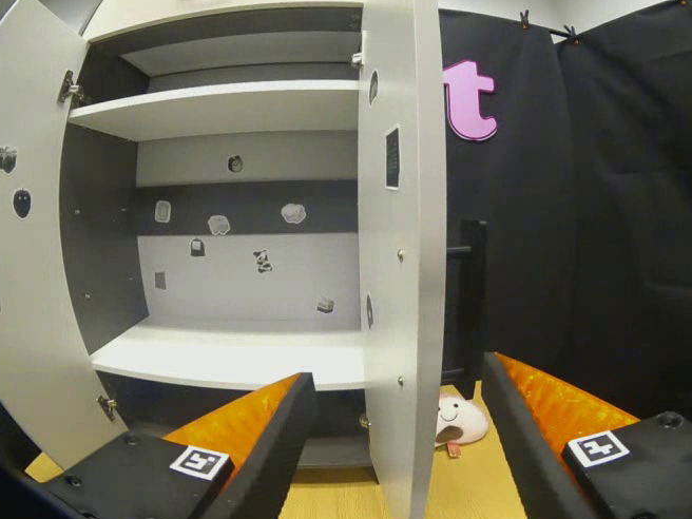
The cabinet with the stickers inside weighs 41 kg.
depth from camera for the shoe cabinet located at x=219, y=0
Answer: 31.8cm.
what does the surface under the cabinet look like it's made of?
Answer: Light wood
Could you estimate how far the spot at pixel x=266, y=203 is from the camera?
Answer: 65.3cm.
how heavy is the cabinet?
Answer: 41 kg
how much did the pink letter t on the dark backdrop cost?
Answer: Can't tell from the photo
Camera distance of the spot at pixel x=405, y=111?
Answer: 17.5cm.
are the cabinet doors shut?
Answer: No, they're open
